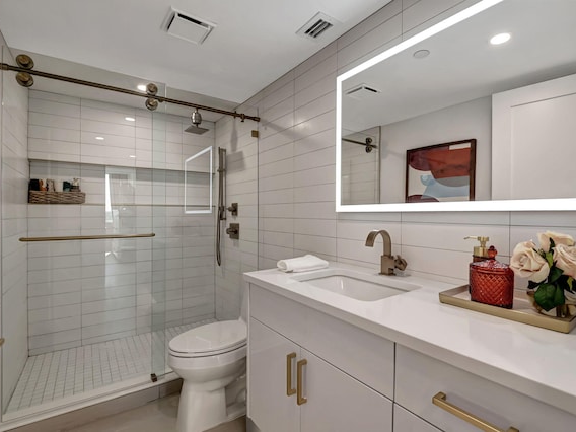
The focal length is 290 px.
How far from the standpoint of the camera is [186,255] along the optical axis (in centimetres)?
243

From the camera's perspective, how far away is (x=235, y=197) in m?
2.68

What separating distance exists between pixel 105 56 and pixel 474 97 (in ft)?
7.28

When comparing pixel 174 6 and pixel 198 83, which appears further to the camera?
pixel 198 83

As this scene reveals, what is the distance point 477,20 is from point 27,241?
2.89 metres

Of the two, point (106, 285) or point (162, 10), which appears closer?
point (162, 10)

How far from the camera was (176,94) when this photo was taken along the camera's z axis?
2.24m

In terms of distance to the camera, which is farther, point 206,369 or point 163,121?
point 163,121

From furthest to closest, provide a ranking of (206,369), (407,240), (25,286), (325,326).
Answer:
(25,286) > (206,369) > (407,240) > (325,326)

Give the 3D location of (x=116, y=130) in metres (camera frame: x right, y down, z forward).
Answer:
(-1.36, -0.68, 2.32)

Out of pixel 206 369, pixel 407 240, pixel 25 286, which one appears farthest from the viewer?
pixel 25 286

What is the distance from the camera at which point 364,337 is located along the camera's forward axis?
84 cm

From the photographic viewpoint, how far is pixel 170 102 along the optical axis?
7.15ft

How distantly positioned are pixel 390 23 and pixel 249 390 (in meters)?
1.95

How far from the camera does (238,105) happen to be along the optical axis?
2.76m

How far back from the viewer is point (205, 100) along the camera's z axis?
2.48 m

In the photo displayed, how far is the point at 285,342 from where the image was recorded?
1194 mm

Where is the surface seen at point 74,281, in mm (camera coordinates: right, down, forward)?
(-1710, 525, 2351)

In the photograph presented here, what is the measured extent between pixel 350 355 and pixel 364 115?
3.96 feet

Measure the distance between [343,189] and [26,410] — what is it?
7.34 feet

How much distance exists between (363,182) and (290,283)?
0.69 m

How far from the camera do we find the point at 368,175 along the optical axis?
154 centimetres

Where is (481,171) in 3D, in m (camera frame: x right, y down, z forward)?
(0.74, -0.17, 1.09)
